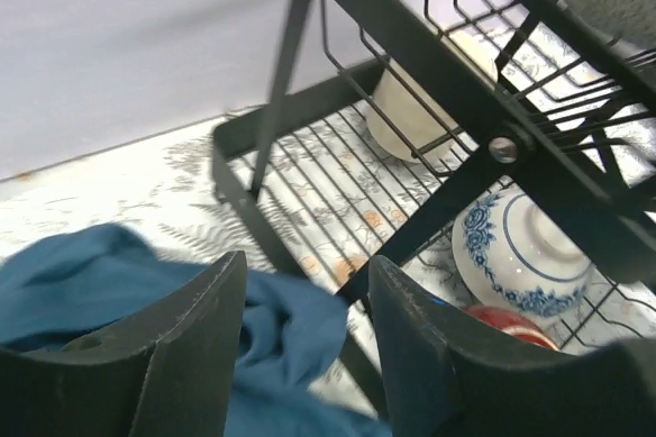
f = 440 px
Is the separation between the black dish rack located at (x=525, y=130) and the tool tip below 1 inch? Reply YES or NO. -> NO
